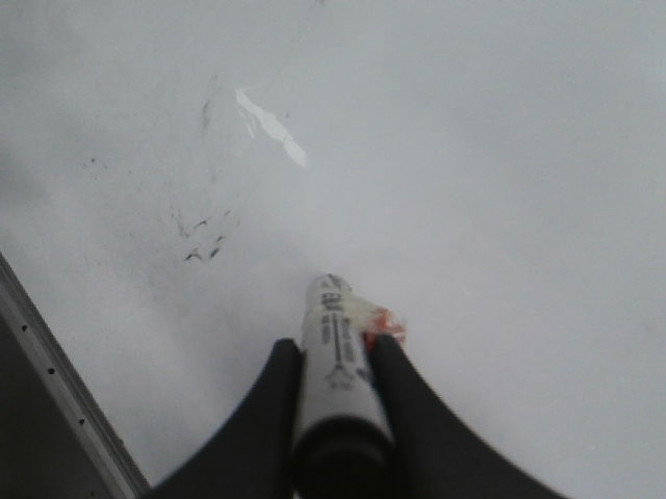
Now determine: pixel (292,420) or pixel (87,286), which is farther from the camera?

pixel (87,286)

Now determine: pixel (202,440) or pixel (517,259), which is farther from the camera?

pixel (202,440)

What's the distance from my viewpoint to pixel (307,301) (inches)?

8.1

